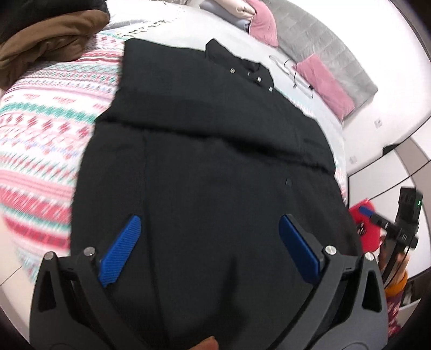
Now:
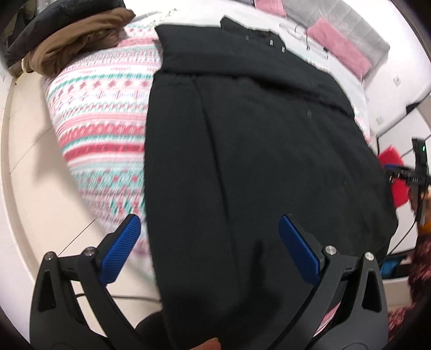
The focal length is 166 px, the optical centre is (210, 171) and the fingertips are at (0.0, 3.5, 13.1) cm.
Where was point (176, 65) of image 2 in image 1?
[126, 112]
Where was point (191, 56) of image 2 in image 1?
[149, 99]
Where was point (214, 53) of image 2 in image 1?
[182, 96]
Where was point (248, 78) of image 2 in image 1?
[221, 139]
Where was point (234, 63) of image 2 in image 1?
[207, 116]
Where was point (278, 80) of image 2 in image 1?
[261, 141]
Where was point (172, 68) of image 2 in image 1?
[120, 115]
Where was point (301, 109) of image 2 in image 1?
[280, 179]
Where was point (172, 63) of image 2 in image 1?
[122, 108]
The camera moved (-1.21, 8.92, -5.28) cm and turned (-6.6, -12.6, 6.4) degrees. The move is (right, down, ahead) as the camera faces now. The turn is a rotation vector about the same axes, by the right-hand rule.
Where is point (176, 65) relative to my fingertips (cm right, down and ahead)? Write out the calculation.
Same point in image 1: (126, 112)
Lens distortion: too large to triangulate
Depth by eye: about 21.3 cm
Right of the camera: about -5.1 cm
Down from the camera: about -16.1 cm
Offset = (right, down, depth) - fingertips = (-5.1, -16.1, 21.3) - (0.0, 3.5, 13.1) = (-5.1, -19.6, 8.2) cm
Is that point where the fingertips would close? no
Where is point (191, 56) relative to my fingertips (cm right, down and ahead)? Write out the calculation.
Same point in image 1: (149, 99)
Lens distortion: too large to triangulate
Depth by eye: about 21.6 cm
Right of the camera: about -2.9 cm
Down from the camera: about -18.2 cm
Offset = (right, down, depth) - fingertips = (-2.9, -18.2, 21.6) - (0.0, 3.5, 13.1) = (-2.9, -21.7, 8.5) cm
Is that point where the fingertips would close? no
